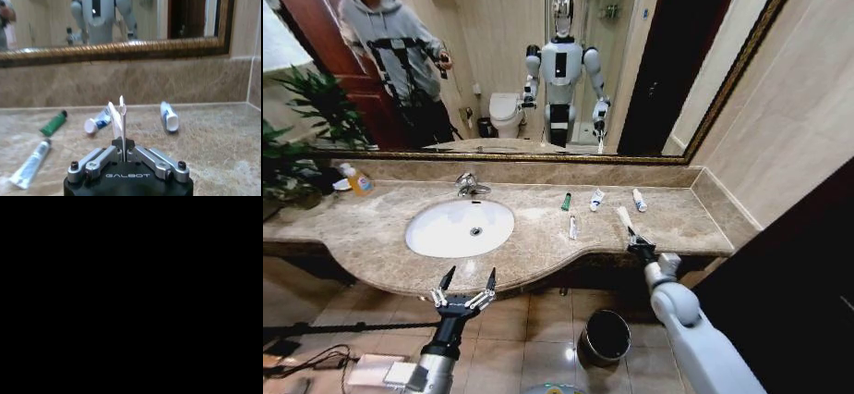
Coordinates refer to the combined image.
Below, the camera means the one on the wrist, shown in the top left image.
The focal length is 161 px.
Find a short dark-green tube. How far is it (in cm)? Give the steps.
Pixel: (54, 124)
Edge pixels: (43, 134), (67, 113)
Size in pixels = √((67 - 43)² + (134 - 113)²) = 32 px
Actual size ≈ 9.6 cm
Distance from the camera = focal length × actual size / size in pixels = 161 × 9.6 / 32 = 48.3 cm
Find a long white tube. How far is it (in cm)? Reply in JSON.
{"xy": [31, 162], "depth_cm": 34.2}
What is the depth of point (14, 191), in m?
0.301
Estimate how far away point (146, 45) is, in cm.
55.5
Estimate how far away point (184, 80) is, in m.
0.582
